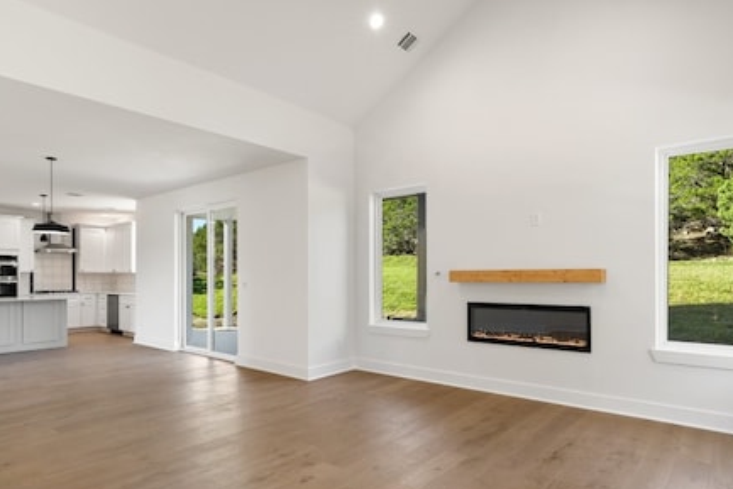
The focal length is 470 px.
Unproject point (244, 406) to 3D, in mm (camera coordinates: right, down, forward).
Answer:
(-1134, 1511, 4173)

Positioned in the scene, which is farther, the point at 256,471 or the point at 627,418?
the point at 627,418

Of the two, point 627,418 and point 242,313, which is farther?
point 242,313

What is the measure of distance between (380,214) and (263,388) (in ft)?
8.38

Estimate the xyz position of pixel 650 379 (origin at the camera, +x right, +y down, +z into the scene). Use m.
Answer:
(2.35, 1.13, 3.89)

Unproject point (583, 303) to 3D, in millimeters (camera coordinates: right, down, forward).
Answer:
(1949, 549, 4263)

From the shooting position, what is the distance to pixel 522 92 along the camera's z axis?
4.77m

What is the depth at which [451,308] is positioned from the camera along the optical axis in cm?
510

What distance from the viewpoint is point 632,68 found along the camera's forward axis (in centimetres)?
417

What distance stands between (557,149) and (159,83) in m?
3.62

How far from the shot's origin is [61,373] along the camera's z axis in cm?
565

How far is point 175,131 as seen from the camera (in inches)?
173

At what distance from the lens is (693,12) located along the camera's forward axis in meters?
3.91

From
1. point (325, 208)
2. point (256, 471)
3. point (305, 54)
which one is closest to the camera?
point (256, 471)

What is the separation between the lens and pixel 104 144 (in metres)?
4.87

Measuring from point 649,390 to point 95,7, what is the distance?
5267 mm

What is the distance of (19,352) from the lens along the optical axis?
7257mm

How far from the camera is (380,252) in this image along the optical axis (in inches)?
233

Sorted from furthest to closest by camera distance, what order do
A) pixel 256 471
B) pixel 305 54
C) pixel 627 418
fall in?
pixel 305 54 → pixel 627 418 → pixel 256 471

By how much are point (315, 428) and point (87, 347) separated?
617 cm

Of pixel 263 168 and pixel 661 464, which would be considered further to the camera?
pixel 263 168

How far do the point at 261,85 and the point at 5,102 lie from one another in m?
2.20

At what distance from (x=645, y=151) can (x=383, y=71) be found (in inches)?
110
